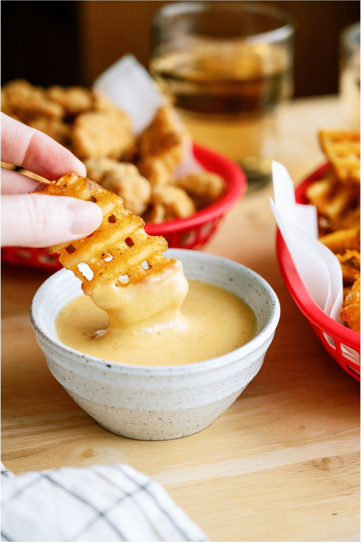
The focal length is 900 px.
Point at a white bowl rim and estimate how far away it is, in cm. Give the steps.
Location: (178, 367)
Edge pixels: (44, 339), (277, 319)
Size in pixels = sqrt((277 - 44)**2 + (339 - 319)**2) = 234 px
Real size ~ 10.1 cm
Distance = focal length * real size / size in pixels = 900 * 10.1 / 234 = 38.8 cm
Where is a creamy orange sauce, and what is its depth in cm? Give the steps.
Location: (156, 322)
Edge pixels: (56, 323), (254, 319)
Size in pixels = sqrt((254 - 56)**2 + (323 - 319)**2) = 198 px
Real size ~ 9.2 cm
Distance = focal length * real size / size in pixels = 900 * 9.2 / 198 = 41.8 cm
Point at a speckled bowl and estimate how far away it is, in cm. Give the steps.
Location: (157, 385)
Edge pixels: (56, 376), (272, 337)
Size in pixels = sqrt((272 - 56)**2 + (376 - 337)**2) = 219 px
Real size ~ 9.7 cm
Distance = focal length * real size / size in pixels = 900 * 9.7 / 219 = 39.9 cm
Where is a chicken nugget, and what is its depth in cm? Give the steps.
Location: (161, 146)
Edge pixels: (152, 184), (171, 107)
Size in pixels = sqrt((171 - 152)**2 + (184 - 107)**2) = 79 px
Real size ~ 5.6 cm
Distance = focal length * real size / size in pixels = 900 * 5.6 / 79 = 63.8 cm
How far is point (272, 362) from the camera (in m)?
0.492
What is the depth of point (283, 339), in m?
0.513
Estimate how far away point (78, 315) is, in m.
0.441
